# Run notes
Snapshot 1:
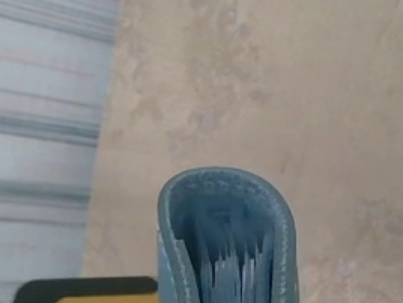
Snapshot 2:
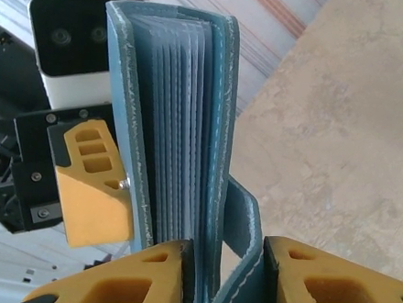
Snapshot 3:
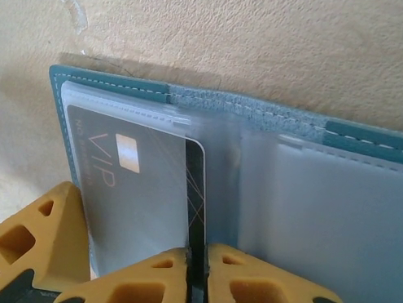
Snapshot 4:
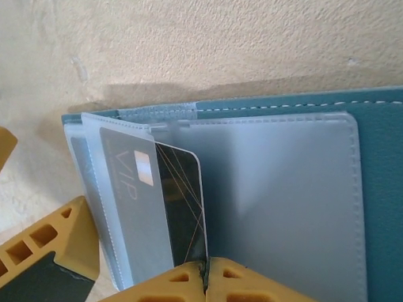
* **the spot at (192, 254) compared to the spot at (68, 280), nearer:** the spot at (192, 254)
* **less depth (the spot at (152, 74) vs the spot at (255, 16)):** the spot at (255, 16)
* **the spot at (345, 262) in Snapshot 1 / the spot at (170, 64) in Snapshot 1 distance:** 26.0cm
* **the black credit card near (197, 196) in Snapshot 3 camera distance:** 8.7cm
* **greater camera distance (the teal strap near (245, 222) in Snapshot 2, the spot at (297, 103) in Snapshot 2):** the spot at (297, 103) in Snapshot 2
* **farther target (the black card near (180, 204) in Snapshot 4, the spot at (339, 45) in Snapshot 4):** the black card near (180, 204) in Snapshot 4
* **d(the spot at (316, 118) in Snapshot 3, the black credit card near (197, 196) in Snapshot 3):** 3.8cm
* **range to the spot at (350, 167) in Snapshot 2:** 42.3cm
